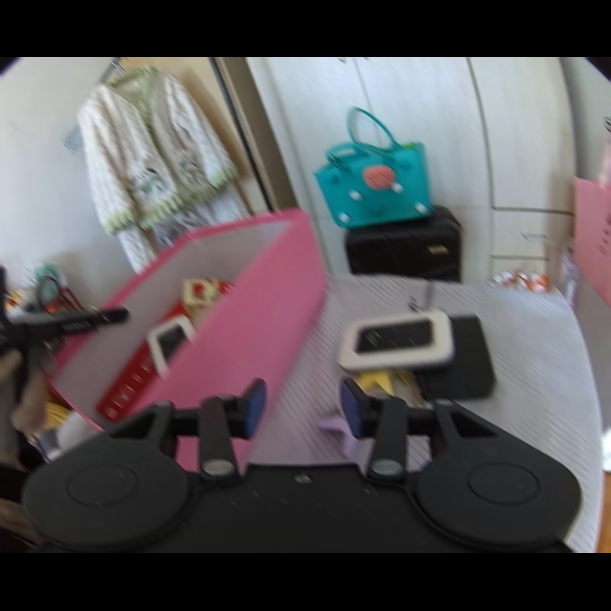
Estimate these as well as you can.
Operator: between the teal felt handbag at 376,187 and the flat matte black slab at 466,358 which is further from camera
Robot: teal felt handbag
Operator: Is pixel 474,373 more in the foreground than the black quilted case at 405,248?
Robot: Yep
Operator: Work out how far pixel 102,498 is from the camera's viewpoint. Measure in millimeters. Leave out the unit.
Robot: 39
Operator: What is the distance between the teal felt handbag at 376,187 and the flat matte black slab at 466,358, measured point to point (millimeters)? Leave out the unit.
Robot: 626
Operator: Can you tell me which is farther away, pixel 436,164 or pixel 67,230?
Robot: pixel 67,230
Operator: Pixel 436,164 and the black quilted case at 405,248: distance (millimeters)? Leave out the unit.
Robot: 326
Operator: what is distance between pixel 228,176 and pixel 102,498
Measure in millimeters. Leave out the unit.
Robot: 1171
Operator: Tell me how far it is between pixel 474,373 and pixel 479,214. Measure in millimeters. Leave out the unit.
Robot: 858
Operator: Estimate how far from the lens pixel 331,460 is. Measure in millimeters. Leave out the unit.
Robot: 194
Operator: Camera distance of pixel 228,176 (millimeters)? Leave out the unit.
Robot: 1004
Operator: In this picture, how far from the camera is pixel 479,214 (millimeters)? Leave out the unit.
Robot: 781
